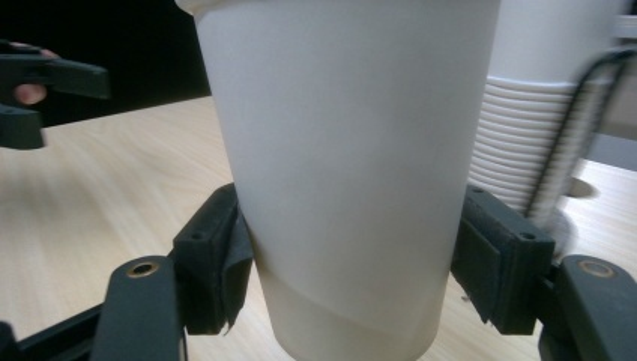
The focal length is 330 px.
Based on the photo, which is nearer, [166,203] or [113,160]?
[166,203]

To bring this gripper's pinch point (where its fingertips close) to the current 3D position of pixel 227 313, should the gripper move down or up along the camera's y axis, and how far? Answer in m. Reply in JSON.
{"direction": "down", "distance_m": 0.019}

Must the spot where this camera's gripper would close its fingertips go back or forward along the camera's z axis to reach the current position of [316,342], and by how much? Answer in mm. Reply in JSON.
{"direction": "back", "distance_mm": 38}

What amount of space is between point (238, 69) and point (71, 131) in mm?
515

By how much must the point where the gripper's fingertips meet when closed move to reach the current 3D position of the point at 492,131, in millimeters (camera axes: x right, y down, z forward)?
(97, -36, 85)

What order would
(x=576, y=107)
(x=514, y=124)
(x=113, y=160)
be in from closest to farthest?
(x=576, y=107) → (x=514, y=124) → (x=113, y=160)

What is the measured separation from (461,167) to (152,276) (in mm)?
56

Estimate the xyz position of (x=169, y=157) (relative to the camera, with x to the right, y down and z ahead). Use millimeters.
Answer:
(-164, -26, 359)

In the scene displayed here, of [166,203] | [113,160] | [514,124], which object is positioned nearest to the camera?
[514,124]

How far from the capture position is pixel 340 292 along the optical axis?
6.3 cm

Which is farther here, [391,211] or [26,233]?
[26,233]

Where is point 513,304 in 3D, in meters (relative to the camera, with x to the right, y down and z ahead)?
(0.037, 0.023, 0.061)

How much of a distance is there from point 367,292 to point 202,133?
40.1cm

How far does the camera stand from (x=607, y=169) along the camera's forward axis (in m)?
0.323

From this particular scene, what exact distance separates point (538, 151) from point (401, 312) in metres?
0.171

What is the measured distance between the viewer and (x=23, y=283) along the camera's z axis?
202mm

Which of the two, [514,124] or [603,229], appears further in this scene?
[603,229]

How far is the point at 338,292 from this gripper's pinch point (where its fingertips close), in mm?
52

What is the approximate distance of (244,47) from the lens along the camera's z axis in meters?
0.046

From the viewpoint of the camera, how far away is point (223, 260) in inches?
2.41

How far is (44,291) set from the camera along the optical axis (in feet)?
0.643

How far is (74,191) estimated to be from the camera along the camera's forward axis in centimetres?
30.0

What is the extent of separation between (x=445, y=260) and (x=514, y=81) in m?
0.154

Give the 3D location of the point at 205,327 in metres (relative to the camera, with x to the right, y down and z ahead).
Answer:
(-0.022, 0.028, 0.062)

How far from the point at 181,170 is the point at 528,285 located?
0.323 m

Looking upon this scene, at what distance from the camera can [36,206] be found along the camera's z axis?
27.9cm

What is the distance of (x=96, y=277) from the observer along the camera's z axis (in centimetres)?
20.4
